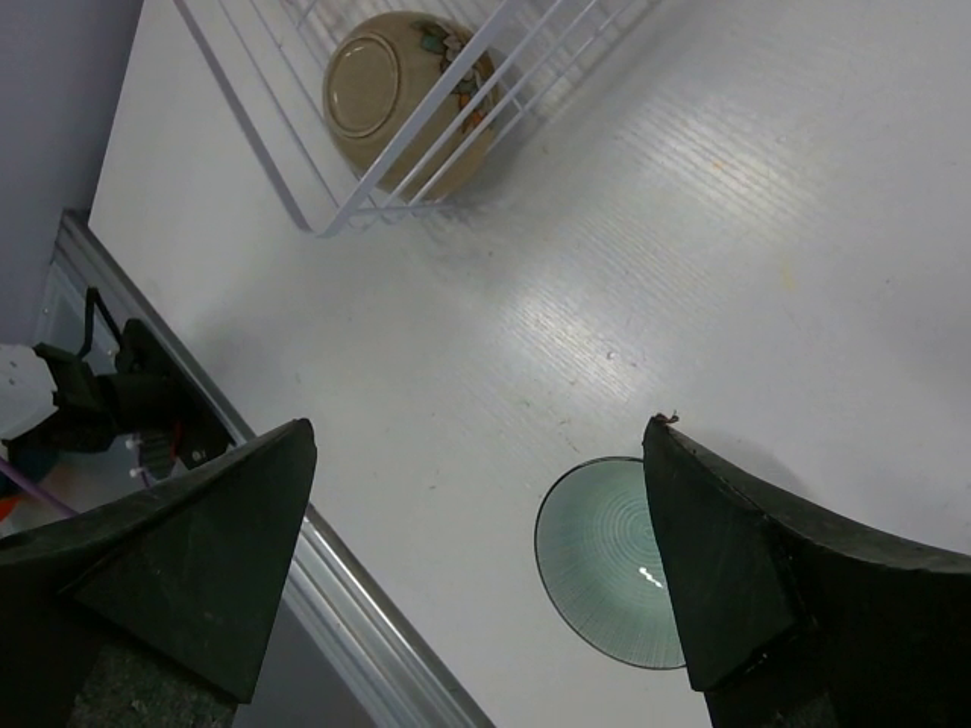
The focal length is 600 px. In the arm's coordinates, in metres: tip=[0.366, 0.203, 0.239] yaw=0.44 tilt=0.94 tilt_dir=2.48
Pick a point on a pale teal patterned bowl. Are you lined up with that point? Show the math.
Pale teal patterned bowl: pixel (598, 560)
Where the gripper would land if lowered vertically: (704, 370)
Gap right in the picture ≈ -0.052 m
Gap up in the picture ≈ -0.114 m
Picture right, in the arm's axes = (cos(yaw), sin(yaw)) = (cos(0.44), sin(0.44)) = (0.905, 0.426)
Picture up, in the arm's axes = (-sin(yaw), cos(yaw)) = (-0.426, 0.905)
Move = gap right × picture right + gap up × picture up = -0.052 × (0.905, 0.426) + (-0.114) × (-0.426, 0.905) = (0.002, -0.125) m
Target = tip + move = (0.366, 0.203) + (0.002, -0.125) = (0.368, 0.078) m
Length of the move = √(0.002² + (-0.125)²) = 0.125 m
Lined up (within 0.02 m)? 0.125 ≥ 0.02, so no
